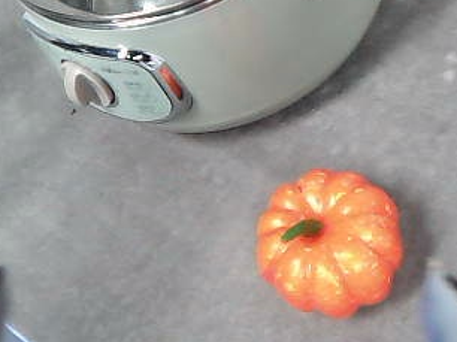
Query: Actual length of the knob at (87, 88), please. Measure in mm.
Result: 36 millimeters end to end.
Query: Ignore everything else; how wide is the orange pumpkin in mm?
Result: Maybe 78 millimeters.
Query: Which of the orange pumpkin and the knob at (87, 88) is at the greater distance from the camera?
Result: The knob, I'd say.
